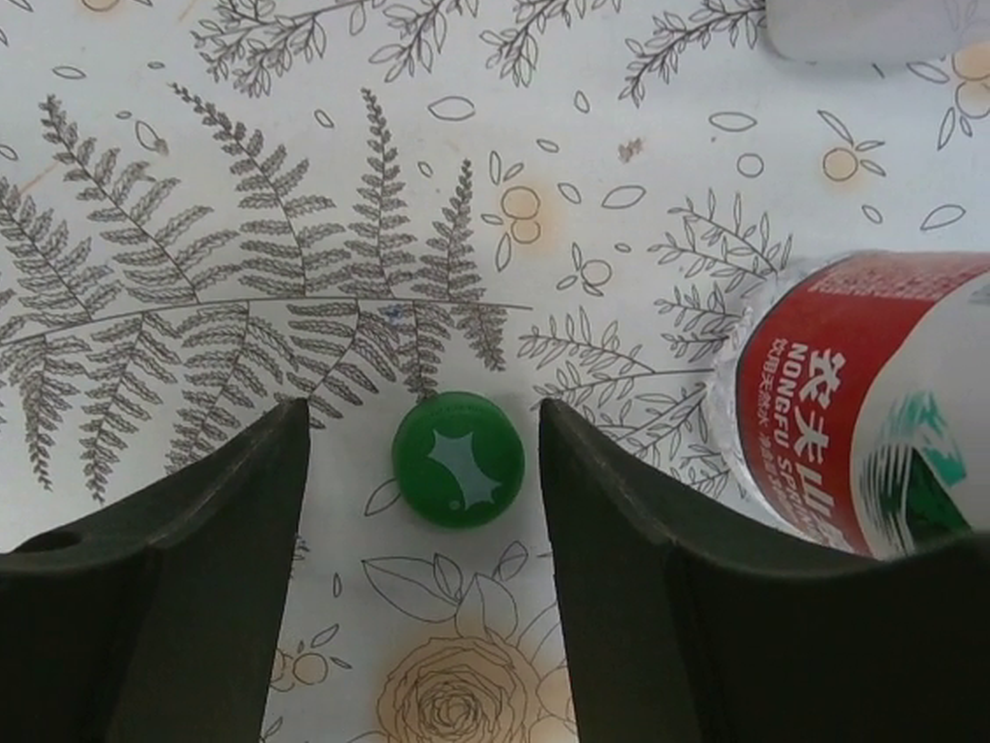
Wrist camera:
Q1. What's the spacing between the jaw tips and the green cap (inches)? Return JSON.
A1. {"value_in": 0.4}

